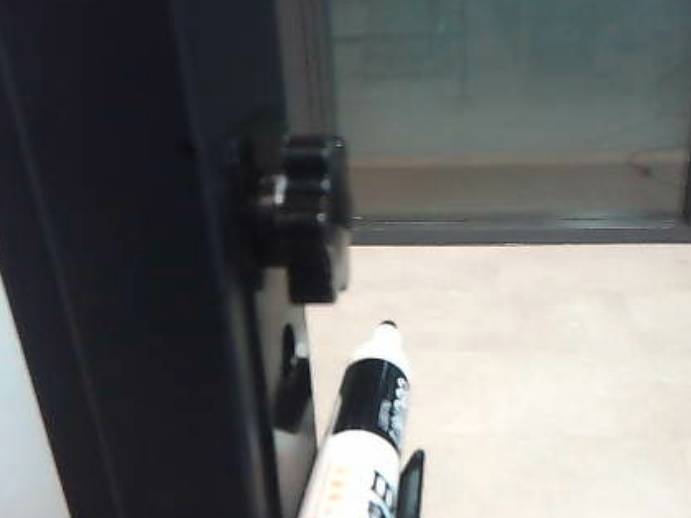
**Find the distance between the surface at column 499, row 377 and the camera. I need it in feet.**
5.3

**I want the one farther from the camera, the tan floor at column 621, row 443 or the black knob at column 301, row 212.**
tan floor

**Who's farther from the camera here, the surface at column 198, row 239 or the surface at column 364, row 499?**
surface at column 364, row 499

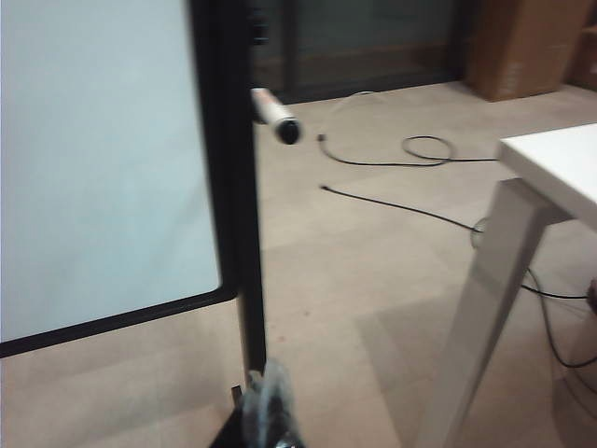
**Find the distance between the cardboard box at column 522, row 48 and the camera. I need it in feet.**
7.4

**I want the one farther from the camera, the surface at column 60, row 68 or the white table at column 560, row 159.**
white table at column 560, row 159

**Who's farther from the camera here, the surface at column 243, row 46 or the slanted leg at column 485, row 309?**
slanted leg at column 485, row 309

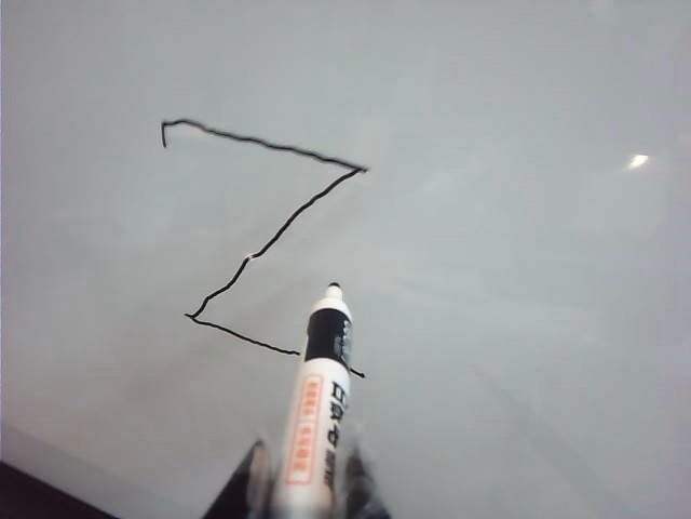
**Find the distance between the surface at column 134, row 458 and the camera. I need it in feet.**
1.7

